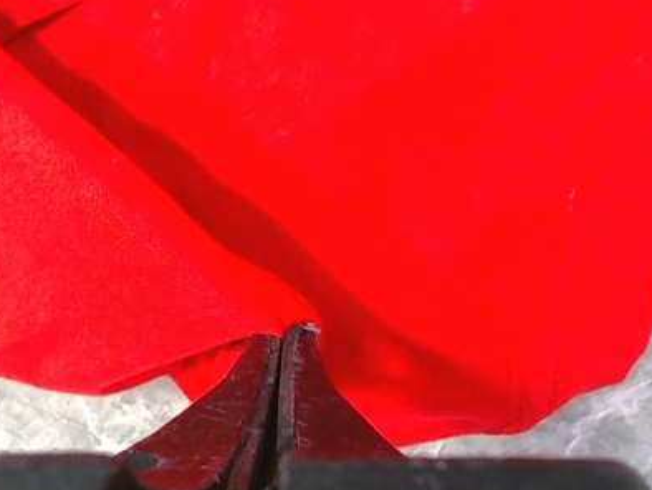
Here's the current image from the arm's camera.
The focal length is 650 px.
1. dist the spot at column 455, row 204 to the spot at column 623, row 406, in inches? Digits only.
2.7
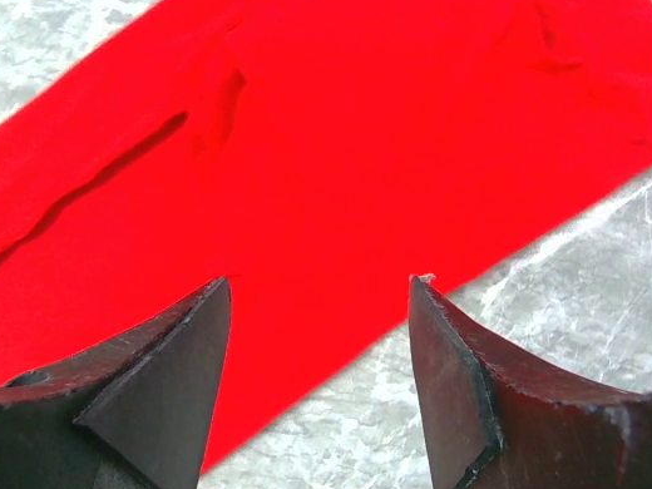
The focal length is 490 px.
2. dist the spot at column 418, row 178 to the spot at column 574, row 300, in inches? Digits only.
4.7
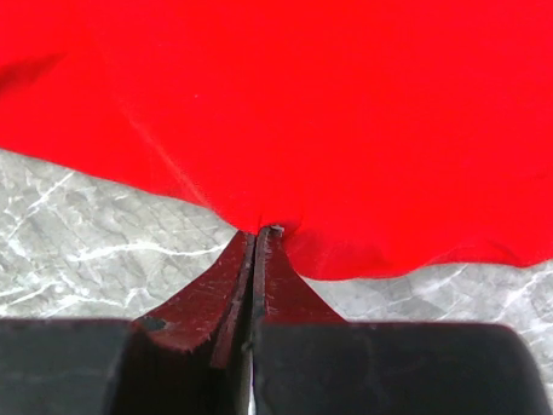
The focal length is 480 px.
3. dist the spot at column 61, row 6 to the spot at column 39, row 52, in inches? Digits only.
0.9
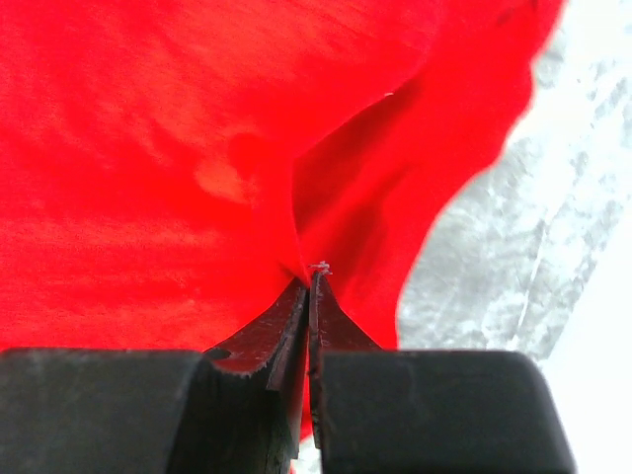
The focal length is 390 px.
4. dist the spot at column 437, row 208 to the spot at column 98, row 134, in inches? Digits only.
5.9
